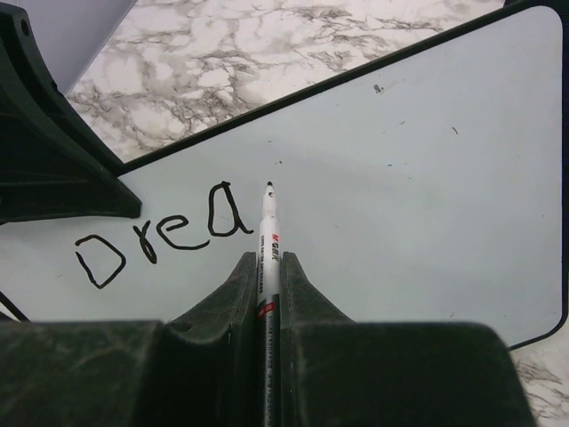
**Question:** the depth at pixel x=387, y=217? No need to be exact. Spell it out.
**Answer:** twenty-five centimetres

**Question:** Camera distance of pixel x=491, y=314? No need to be exact. Spell it out.
**Answer:** thirty-one centimetres

**Question:** How far from the camera would you say pixel x=189, y=408 is? No need to be exact. Spell it out.
**Answer:** four centimetres

**Question:** Estimate how far from the lens pixel x=425, y=81 is. No need to be exact. Spell it out.
**Answer:** twenty-one centimetres

